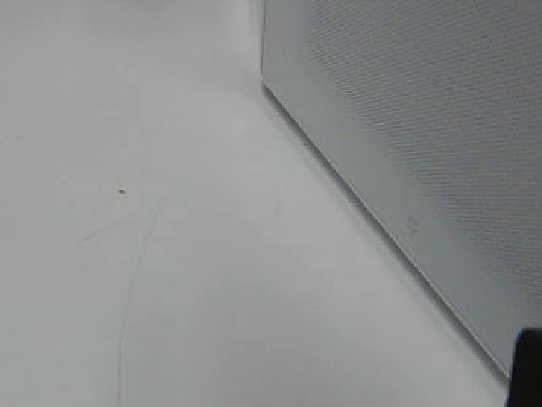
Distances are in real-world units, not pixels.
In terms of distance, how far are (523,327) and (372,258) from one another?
10.3 cm

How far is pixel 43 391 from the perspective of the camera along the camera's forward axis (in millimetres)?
382

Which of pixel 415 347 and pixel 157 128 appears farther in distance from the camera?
pixel 157 128

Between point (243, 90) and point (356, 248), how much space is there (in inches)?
6.32

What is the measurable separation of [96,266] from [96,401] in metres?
0.088

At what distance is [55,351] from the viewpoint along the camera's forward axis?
1.303ft

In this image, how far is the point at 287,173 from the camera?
492 mm

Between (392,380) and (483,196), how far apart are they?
10.7cm

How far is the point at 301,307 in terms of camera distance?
0.424 metres

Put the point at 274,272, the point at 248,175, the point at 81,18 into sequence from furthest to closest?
the point at 81,18, the point at 248,175, the point at 274,272

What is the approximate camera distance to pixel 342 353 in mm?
405

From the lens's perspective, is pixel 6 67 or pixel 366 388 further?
pixel 6 67

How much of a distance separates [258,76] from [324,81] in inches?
4.12

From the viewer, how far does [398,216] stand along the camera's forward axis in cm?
44.3

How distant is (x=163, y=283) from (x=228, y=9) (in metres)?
0.274

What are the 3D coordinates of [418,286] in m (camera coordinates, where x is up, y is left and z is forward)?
(-0.047, -0.084, 0.437)

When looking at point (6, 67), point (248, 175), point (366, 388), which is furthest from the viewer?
point (6, 67)

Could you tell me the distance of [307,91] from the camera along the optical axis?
490mm

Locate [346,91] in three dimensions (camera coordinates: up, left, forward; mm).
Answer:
(65, -44, 444)

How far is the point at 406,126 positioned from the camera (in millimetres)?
401

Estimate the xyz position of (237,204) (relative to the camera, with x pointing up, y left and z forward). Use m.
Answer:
(0.000, 0.021, 0.474)

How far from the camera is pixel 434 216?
1.335 ft

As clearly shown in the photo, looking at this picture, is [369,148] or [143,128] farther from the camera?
[143,128]
